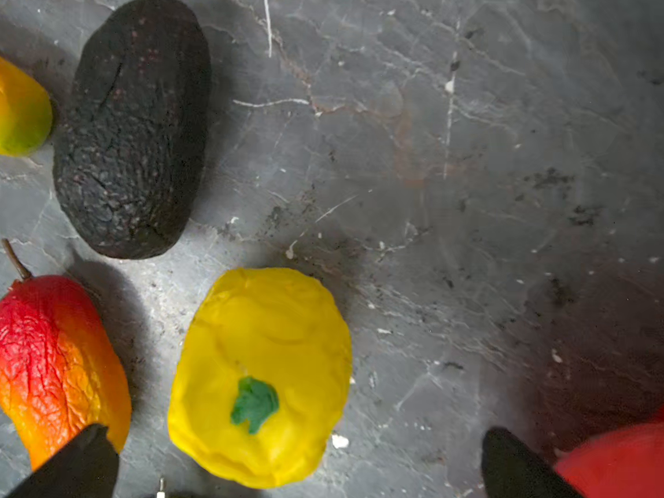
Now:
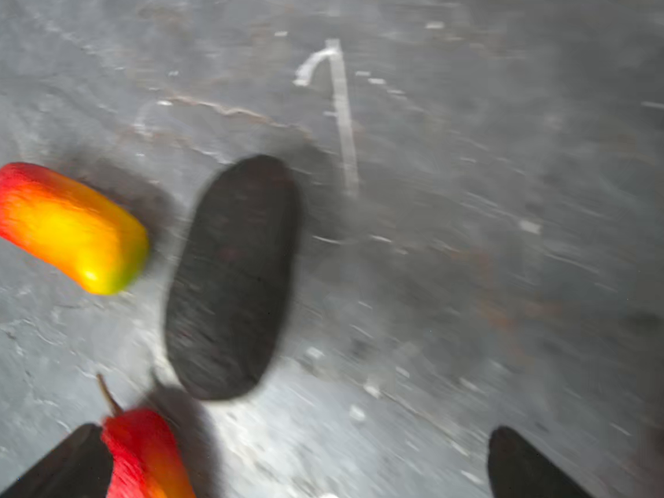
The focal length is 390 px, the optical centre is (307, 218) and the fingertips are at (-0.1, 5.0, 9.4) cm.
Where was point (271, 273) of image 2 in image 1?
[167, 118]
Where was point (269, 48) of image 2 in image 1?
out of view
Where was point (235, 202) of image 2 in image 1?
[126, 39]
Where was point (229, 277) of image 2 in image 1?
[120, 120]
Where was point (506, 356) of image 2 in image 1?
[419, 216]
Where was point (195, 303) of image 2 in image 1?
[84, 147]
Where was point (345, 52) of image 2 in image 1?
out of view
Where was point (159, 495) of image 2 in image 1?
[72, 349]
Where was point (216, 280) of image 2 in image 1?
[106, 122]
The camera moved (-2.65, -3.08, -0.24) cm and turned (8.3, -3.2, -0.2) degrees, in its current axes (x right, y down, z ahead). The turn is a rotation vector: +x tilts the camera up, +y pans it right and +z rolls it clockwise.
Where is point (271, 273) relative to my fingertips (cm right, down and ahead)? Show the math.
In image 1: (167, 118)
Lens distortion: small, but non-square pixels can throw off triangulation
Depth by eye ≈ 14.4 cm
Right of the camera = (x − centre x) × depth / focal length = (271 − 307) × 14.4 / 390 = -1.3 cm
Down from the camera = (y − centre y) × depth / focal length = (273 − 218) × 14.4 / 390 = 2.0 cm
From the fingertips = (right, down, depth) − fingertips = (-1.3, 2.0, 14.4) − (-0.1, 5.0, 9.4) = (-1.2, -3.0, 5.0) cm
If I closed now, would that point be between the fingertips? no
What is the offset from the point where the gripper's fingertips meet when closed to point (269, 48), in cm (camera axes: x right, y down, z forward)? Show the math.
In image 1: out of view, so can't triangulate
Depth by eye ≈ 18.4 cm
Right of the camera ≈ -1.8 cm
Down from the camera ≈ -7.5 cm
From the fingertips = (right, down, depth) − fingertips = (-1.8, -7.5, 18.4) − (-0.1, 5.0, 9.4) = (-1.7, -12.5, 9.0) cm
If I closed now, would that point be between the fingertips? no
